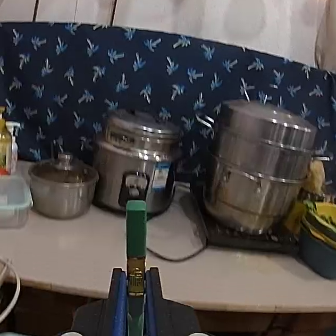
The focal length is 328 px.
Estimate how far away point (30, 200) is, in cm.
76.2
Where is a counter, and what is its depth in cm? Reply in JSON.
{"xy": [80, 250], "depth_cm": 72.1}
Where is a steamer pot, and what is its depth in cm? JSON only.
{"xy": [262, 165], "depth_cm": 74.9}
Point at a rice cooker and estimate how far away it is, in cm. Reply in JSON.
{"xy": [137, 165], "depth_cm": 84.1}
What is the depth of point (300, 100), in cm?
104.6
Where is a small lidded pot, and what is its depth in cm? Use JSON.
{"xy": [62, 184], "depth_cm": 79.3}
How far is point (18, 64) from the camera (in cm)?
101.6
